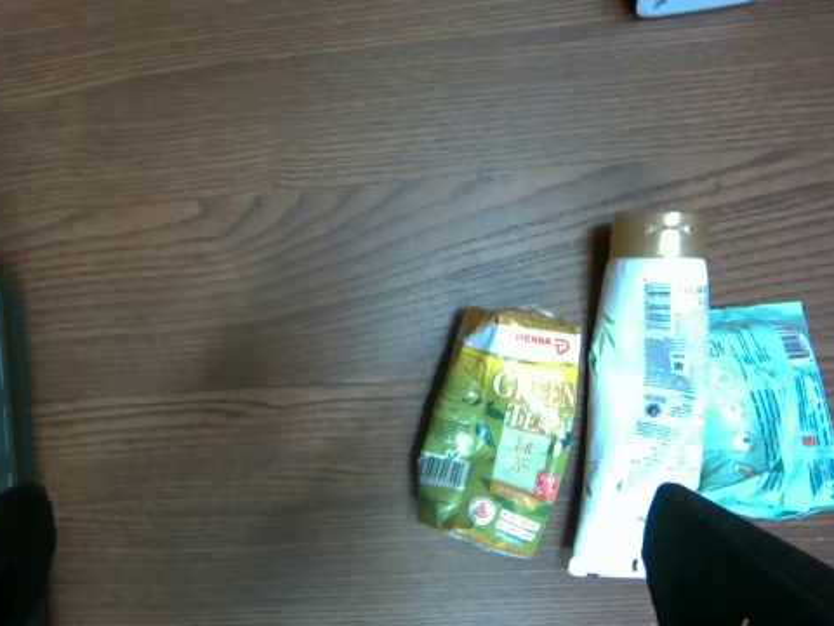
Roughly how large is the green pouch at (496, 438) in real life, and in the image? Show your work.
Real size ≈ 12.8 cm
Edges: (465, 538), (537, 311)
Apparent size = sqrt((537 - 465)^2 + (538 - 311)^2) = 238 px
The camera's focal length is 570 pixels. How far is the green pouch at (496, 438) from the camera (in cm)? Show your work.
Depth = focal length * real size / apparent size = 570 * 12.8 / 238 = 30.7 cm
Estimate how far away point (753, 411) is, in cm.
30.9
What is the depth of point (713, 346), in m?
0.32
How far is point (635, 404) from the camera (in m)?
0.31
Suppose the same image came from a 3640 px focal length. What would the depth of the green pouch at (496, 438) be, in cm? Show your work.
Depth = focal length * real size / apparent size = 3640 * 12.8 / 238 = 195.8 cm
